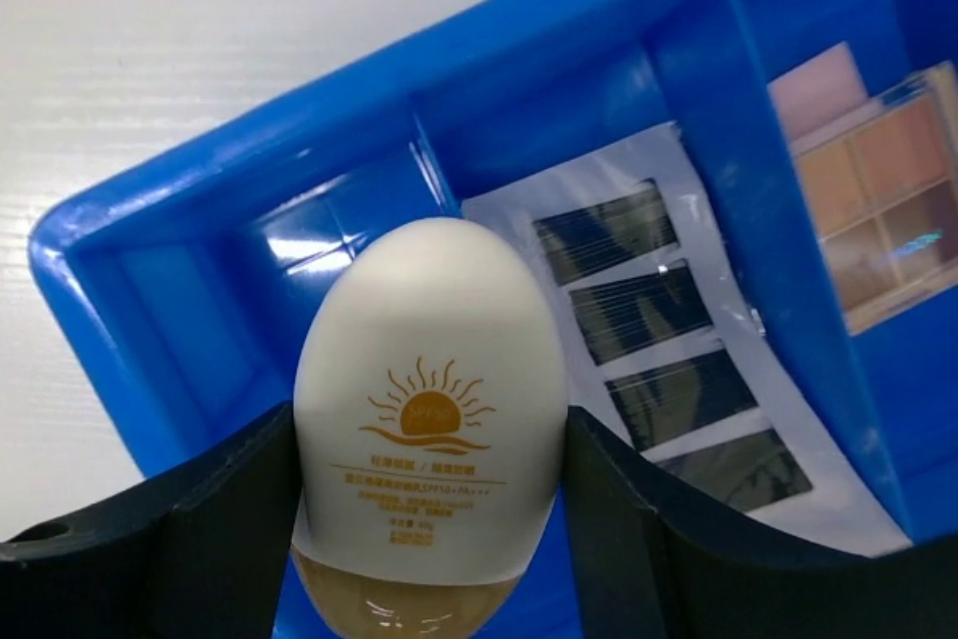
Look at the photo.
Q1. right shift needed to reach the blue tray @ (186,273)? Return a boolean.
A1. False

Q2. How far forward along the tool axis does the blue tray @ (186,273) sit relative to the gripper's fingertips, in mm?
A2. 52

